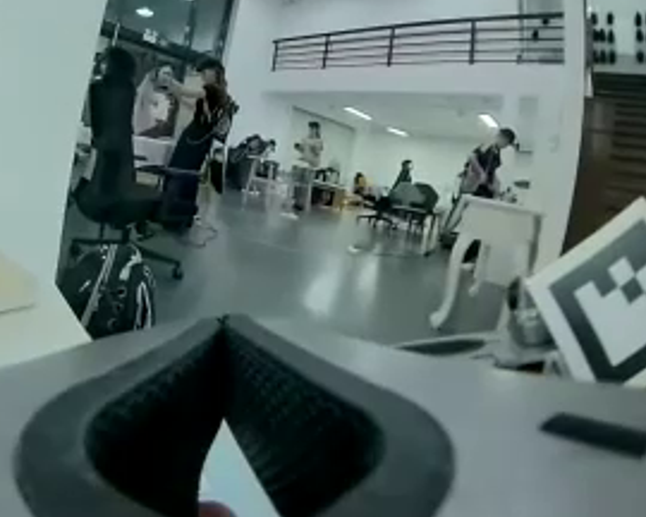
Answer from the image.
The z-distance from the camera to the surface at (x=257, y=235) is 356.5 cm.
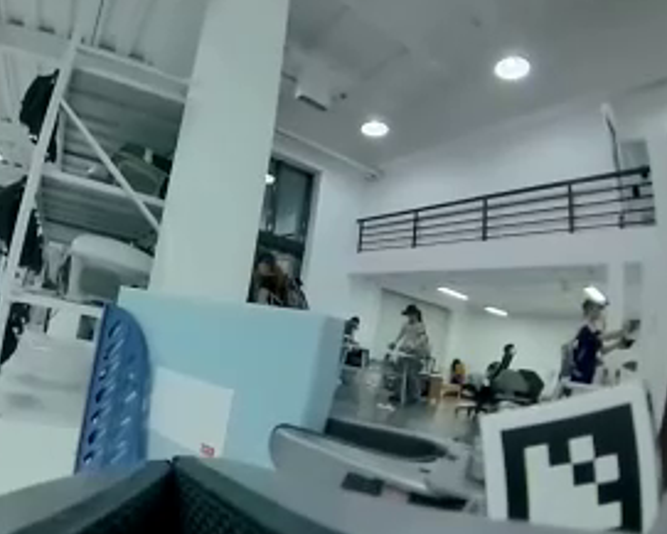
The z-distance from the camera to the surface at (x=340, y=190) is 822.0 cm.
